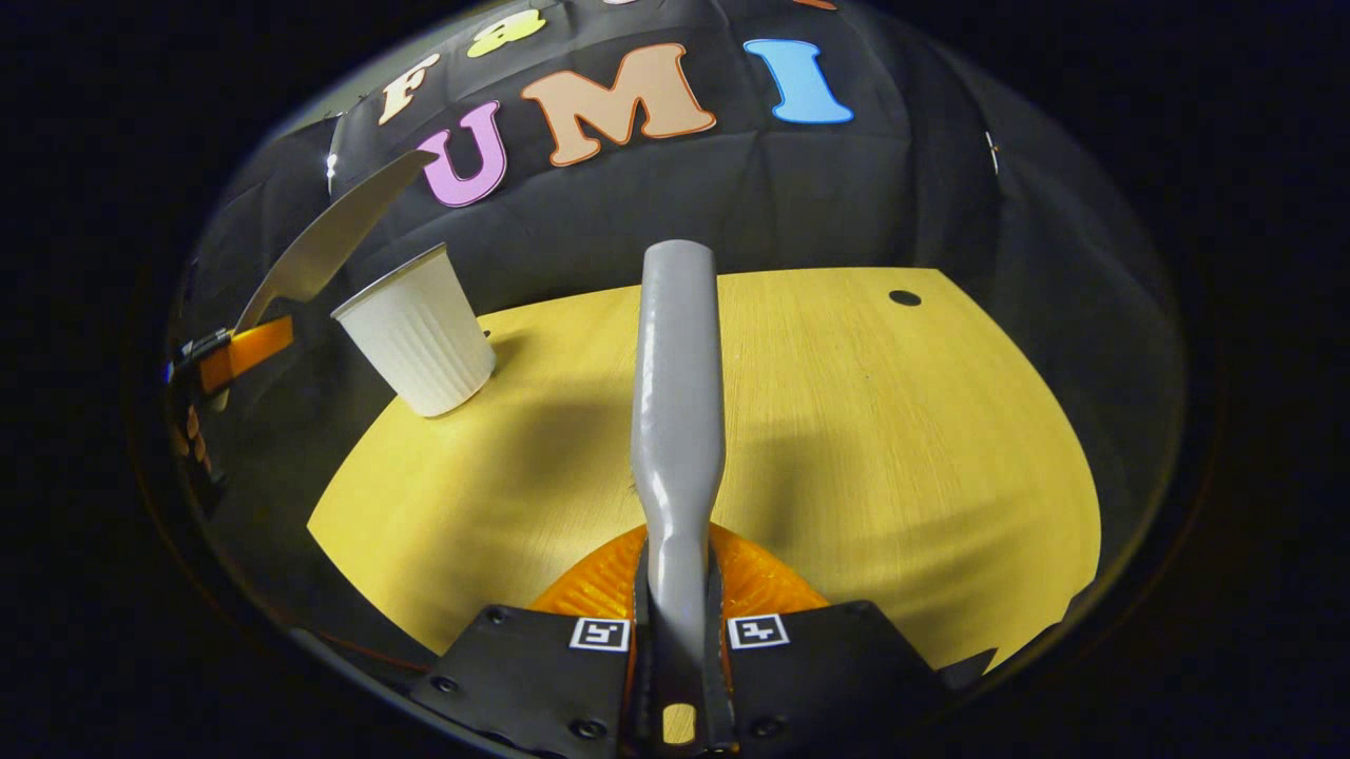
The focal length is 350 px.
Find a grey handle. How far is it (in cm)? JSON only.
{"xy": [677, 454], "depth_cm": 10.5}
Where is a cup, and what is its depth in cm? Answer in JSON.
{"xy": [409, 323], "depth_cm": 31.2}
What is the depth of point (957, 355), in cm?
28.8
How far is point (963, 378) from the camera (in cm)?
26.3
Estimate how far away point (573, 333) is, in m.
0.481
